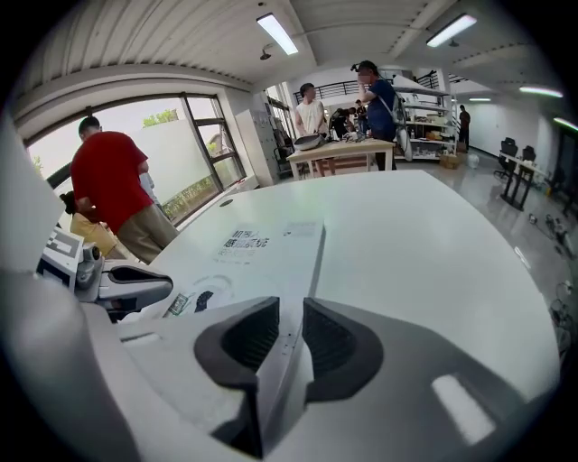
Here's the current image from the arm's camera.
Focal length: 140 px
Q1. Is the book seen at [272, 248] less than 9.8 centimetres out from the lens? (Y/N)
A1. N

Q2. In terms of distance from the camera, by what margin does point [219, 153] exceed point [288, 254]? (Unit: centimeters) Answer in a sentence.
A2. The depth of point [219, 153] exceeds that of point [288, 254] by 240.8 centimetres.

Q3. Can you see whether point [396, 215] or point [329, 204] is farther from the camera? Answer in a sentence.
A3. Given point [396, 215] and point [329, 204], the farther one from the lens is point [329, 204].

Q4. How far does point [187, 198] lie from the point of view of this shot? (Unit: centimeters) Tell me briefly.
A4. By my estimate, point [187, 198] is 200.6 centimetres from the camera.

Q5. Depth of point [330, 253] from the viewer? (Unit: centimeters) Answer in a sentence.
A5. The distance from the camera to point [330, 253] comes out to 17.8 centimetres.

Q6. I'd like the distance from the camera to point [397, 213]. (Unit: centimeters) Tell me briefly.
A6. In camera coordinates, point [397, 213] has a depth of 20.5 centimetres.

